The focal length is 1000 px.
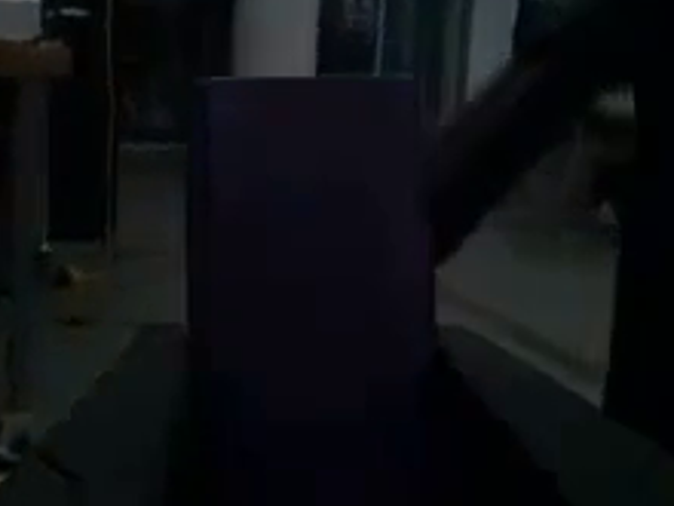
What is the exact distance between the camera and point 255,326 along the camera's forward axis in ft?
0.28

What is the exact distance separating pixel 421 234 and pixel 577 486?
0.02 metres

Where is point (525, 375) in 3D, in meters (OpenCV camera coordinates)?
(0.016, 0.011, 0.092)

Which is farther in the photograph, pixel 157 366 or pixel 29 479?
pixel 157 366

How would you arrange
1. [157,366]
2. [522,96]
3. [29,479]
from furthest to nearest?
[522,96] → [157,366] → [29,479]

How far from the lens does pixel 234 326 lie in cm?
8.5

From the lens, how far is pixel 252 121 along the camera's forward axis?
0.08 m

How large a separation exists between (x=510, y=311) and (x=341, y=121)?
3836 millimetres

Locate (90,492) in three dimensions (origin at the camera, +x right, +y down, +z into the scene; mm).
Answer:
(-17, 16, 66)

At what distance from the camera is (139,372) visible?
89 mm

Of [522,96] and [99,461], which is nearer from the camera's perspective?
[99,461]

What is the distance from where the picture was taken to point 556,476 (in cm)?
7.3

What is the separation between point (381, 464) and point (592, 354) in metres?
3.52

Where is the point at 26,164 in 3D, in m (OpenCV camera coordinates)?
(-0.735, -0.209, 2.269)

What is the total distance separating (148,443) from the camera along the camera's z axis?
0.07m

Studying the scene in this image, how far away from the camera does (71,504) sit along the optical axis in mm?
65

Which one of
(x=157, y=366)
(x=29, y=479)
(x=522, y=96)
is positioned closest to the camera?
(x=29, y=479)

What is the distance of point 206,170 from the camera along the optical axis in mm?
84

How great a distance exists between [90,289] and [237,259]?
346.0cm

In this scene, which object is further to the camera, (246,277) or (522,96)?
(522,96)

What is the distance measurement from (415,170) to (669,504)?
0.03 metres

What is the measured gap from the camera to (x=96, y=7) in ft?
11.68
